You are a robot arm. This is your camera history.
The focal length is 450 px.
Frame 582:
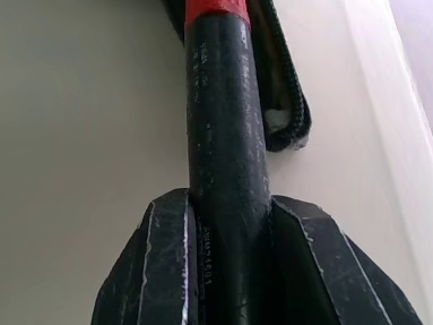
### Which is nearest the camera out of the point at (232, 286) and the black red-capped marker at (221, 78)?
The point at (232, 286) is in front.

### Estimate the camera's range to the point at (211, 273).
7.6 centimetres from the camera.

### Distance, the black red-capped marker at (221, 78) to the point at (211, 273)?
roughly 4.3 centimetres

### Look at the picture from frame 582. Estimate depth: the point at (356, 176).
25.6 centimetres.

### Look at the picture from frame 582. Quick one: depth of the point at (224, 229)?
Looks like 8.0 centimetres.

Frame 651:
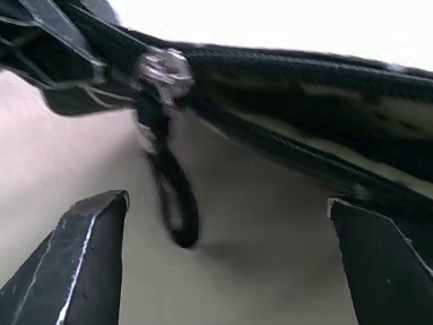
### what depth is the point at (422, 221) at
Roughly 8.4 centimetres.

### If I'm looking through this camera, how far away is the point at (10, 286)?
The point at (10, 286) sits about 6.4 centimetres away.

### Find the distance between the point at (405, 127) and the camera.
Close to 9.5 centimetres.

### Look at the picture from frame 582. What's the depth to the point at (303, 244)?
Somewhere near 7.0 centimetres.

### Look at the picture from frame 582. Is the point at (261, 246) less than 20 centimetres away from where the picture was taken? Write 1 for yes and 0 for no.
1

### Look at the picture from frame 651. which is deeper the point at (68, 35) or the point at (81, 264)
The point at (68, 35) is the farther one.

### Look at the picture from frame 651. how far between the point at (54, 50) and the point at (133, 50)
~2.3 centimetres

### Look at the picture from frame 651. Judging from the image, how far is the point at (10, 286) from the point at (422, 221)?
Approximately 7.1 centimetres.

